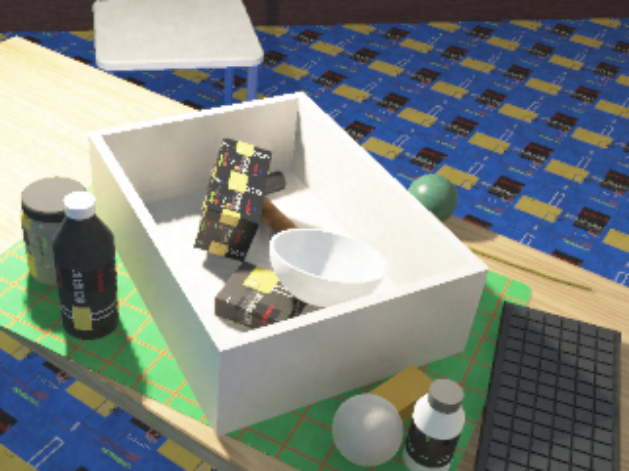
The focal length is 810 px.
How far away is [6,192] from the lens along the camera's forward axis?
1.061 metres

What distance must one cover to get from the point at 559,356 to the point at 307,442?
30.3 centimetres

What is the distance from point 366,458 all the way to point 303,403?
0.104m

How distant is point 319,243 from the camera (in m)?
0.949

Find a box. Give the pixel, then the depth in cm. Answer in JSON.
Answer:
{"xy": [233, 200], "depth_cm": 94.2}

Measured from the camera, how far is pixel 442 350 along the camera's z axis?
890 mm

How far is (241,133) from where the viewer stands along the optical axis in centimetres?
107.8

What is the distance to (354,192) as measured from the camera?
3.343 feet

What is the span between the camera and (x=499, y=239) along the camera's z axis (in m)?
1.087

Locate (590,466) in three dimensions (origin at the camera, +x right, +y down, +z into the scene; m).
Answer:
(0.261, 0.219, 0.788)

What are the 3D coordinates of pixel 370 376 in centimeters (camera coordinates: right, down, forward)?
(5.8, 14.7, 85.0)

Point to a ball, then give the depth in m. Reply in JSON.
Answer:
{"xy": [368, 430], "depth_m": 0.734}

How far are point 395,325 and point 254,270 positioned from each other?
7.79 inches

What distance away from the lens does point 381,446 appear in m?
0.736

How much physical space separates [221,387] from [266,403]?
0.220 ft

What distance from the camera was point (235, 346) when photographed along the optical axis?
71.5cm

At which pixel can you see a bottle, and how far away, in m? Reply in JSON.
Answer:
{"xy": [434, 428], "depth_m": 0.732}
